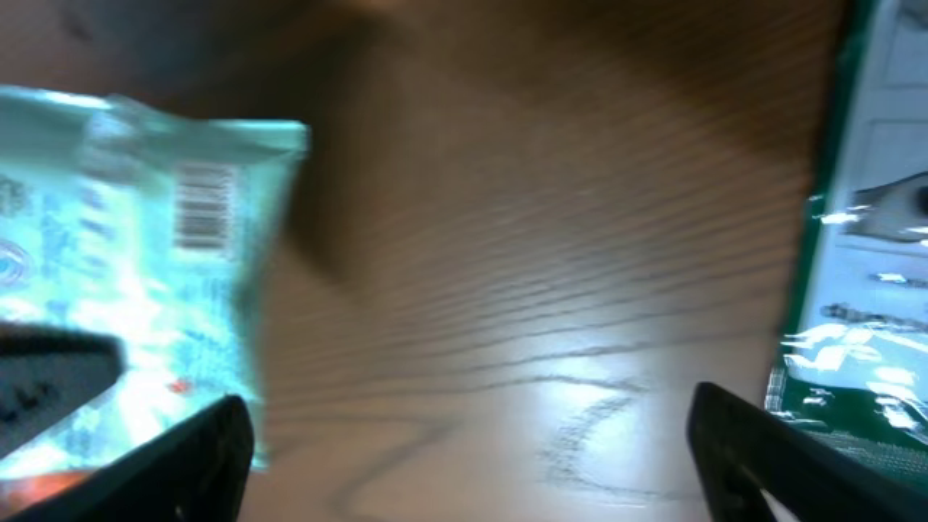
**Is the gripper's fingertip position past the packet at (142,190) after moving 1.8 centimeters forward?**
no

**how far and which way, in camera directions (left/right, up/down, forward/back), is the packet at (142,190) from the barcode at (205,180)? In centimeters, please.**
left by 1.4 centimeters; down by 0.3 centimeters; back by 0.5 centimeters

